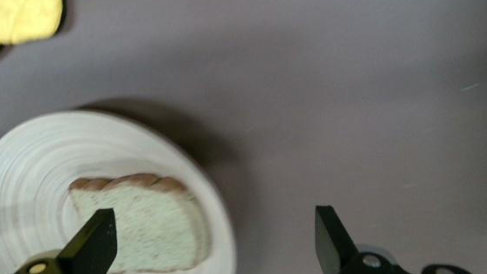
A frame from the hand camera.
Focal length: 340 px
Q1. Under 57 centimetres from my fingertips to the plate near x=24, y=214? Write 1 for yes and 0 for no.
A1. 1

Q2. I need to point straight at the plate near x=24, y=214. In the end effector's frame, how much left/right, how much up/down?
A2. left: 23.5 centimetres, down: 11.1 centimetres

